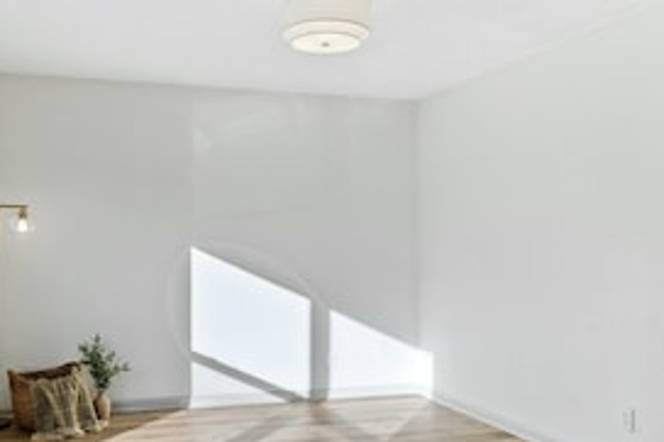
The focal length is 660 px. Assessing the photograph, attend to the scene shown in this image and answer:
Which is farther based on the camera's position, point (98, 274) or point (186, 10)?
point (98, 274)

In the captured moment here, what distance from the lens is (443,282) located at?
5416mm

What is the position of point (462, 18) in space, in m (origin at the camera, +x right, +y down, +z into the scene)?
(0.67, -1.09, 3.80)

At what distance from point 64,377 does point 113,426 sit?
486 millimetres

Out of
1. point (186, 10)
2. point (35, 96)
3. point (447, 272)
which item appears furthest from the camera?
point (447, 272)

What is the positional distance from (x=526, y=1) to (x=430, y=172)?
6.95ft

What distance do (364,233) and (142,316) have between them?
193cm

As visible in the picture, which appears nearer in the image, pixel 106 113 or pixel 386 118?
pixel 106 113

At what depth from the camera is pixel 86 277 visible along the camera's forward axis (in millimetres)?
4637

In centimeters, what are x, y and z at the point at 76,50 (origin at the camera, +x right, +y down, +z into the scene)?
(-164, -108, 404)

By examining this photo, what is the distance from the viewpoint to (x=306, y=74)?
4826 mm

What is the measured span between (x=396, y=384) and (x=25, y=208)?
3262 mm

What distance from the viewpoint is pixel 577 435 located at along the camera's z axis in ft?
13.5

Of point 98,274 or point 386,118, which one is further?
point 386,118

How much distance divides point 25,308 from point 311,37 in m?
2.90

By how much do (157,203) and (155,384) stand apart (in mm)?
1365

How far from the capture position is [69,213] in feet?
15.1

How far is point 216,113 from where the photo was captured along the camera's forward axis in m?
5.08

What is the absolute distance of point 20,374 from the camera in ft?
13.5

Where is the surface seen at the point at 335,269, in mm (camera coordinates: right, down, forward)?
(-12, 404, 5421)

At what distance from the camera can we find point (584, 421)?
13.3 feet

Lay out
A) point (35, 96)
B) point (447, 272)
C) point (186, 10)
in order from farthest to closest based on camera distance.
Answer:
point (447, 272) → point (35, 96) → point (186, 10)

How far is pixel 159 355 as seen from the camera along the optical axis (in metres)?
4.82
